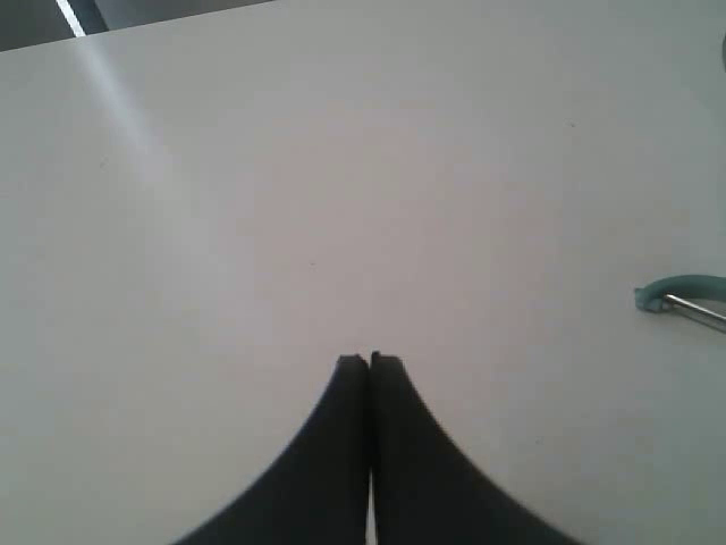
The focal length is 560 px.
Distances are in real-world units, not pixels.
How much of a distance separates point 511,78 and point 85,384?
1.205 feet

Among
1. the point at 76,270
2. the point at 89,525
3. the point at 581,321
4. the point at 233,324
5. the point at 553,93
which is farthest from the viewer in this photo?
the point at 553,93

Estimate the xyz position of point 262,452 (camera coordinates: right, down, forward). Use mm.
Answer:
(-43, 89, 244)

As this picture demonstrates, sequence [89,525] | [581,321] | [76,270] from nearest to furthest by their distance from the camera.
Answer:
1. [89,525]
2. [581,321]
3. [76,270]

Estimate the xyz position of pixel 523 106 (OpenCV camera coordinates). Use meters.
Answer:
(0.120, -0.104, 0.416)

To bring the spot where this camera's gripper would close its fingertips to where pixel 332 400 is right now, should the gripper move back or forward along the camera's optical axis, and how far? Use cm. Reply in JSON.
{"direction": "back", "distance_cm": 2.4}

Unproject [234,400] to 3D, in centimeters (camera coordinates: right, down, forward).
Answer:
(-6.0, 7.3, 26.6)

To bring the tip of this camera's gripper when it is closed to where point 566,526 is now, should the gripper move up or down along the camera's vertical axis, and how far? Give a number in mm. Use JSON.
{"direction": "down", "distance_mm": 69}

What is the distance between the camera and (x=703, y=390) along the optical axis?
233 mm

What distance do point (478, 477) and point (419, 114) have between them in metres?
0.383

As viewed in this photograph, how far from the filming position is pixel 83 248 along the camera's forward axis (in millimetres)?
375

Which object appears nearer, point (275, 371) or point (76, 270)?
point (275, 371)

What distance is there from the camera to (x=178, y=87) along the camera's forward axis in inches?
21.17

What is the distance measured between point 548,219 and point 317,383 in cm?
16.2

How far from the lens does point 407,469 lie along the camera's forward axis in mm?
76

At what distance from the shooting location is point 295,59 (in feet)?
1.781

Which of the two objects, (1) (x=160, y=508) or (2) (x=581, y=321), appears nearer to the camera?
(1) (x=160, y=508)

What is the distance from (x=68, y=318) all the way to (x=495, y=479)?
0.822 ft

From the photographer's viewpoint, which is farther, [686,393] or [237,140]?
[237,140]

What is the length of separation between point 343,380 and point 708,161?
324 mm

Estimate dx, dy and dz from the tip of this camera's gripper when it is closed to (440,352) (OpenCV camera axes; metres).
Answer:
(0.036, 0.019, 0.148)

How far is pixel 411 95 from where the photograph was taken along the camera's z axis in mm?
455

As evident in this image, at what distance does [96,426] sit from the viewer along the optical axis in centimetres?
26.8

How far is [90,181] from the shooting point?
43.6cm

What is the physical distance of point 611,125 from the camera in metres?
0.380

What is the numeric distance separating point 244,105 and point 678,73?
0.343m

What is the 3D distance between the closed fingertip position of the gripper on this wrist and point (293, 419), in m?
0.145
